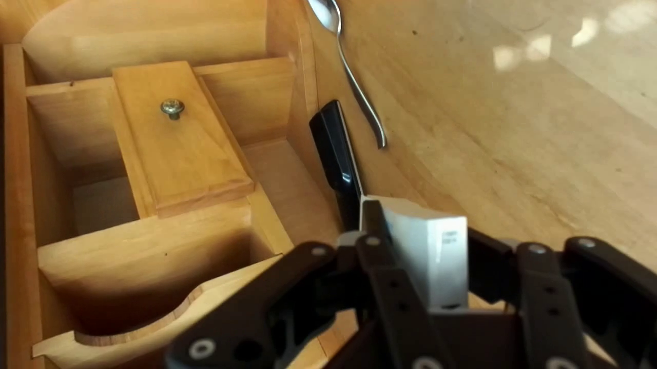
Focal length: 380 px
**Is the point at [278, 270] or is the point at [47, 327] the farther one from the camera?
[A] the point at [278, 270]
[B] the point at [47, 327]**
B

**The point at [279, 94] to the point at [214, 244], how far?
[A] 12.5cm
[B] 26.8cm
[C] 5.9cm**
B

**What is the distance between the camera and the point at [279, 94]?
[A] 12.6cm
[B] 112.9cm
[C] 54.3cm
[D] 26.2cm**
C

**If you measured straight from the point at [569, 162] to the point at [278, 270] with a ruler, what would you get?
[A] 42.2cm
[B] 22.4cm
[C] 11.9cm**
B

